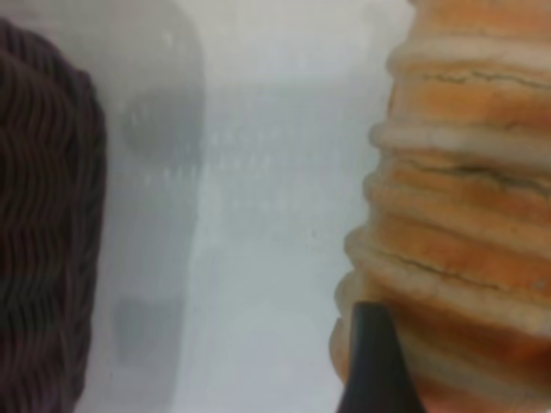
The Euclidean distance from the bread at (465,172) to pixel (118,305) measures 13.7 centimetres.
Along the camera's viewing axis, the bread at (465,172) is 10.3 centimetres out.
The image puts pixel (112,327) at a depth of 19.5 centimetres.
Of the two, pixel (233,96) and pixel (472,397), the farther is pixel (233,96).
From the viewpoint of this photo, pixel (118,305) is 19.4 centimetres away.
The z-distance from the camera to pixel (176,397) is 18.6 centimetres.
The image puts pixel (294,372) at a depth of 17.0 centimetres.
